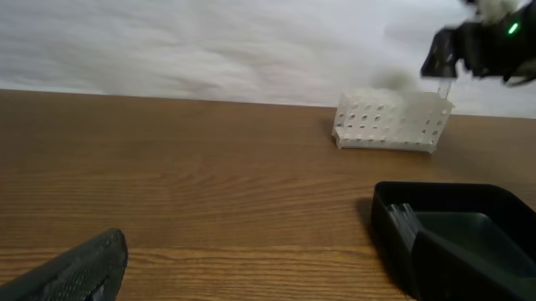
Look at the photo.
left or right from the fingertips to the rack at x=393, y=121 ... right
forward gap from the jaw tips along the gripper's axis to the rack at x=393, y=121 ... 385 millimetres
